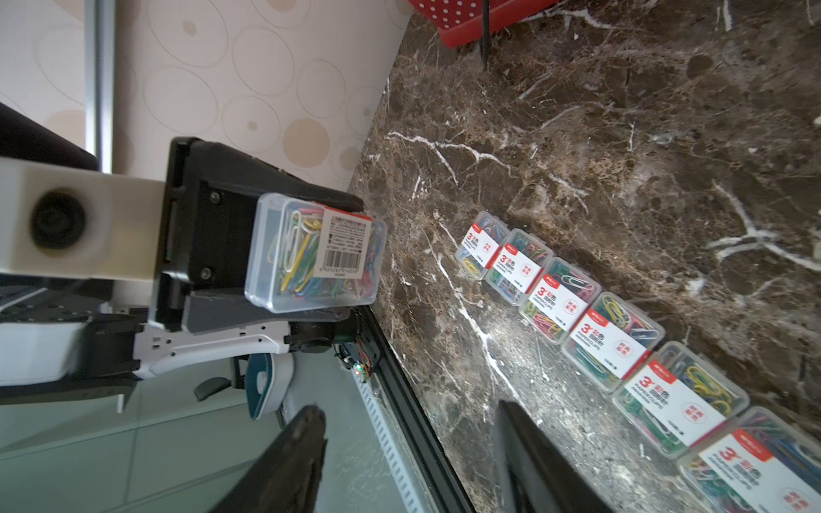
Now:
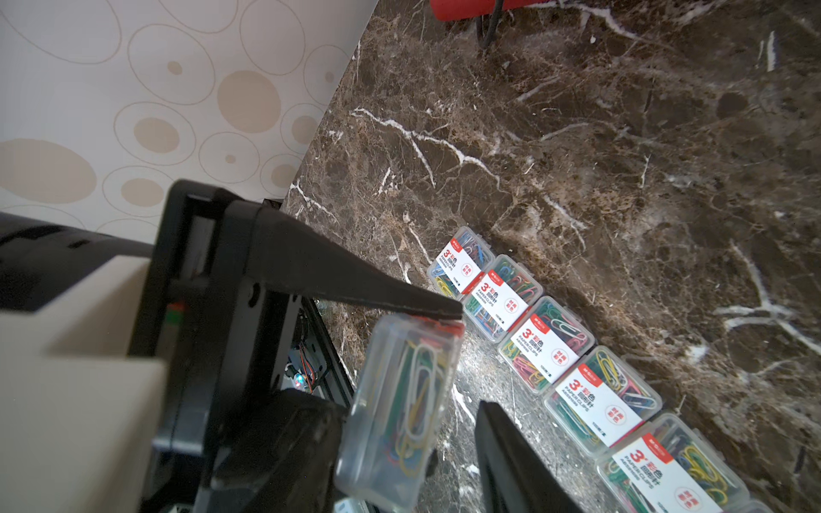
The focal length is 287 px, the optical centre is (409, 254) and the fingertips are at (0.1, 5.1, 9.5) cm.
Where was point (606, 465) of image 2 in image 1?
[623, 398]
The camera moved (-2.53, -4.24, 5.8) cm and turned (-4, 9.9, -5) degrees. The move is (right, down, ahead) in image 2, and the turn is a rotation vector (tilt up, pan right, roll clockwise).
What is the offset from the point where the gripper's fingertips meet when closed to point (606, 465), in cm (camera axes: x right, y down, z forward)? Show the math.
Same point in image 1: (623, 398)
Lens distortion: small
Corrected for the turn = (623, 398) rotated by (4, -9.9, 5) degrees = (539, 375)
Shift in y = 375 - 465 = -90 px
Pixels from centre = 375 - 254 = 121 px
Depth = (focal length * move down - pixels from centre * move ahead) / shift = (287 * (-4.24) - 121 * 5.8) / (-90) = (-1216.88 - 701.8) / (-90) = -1918.68 / (-90) = 21.3 cm
Right of the camera ~ 14.7 cm
Down from the camera ~ 14.6 cm
From the fingertips = (right, down, depth) - fingertips = (14.7, 14.6, 21.3) - (0.1, 5.1, 9.5) = (14.6, 9.5, 11.8) cm
If I closed now, would that point be between the fingertips? no
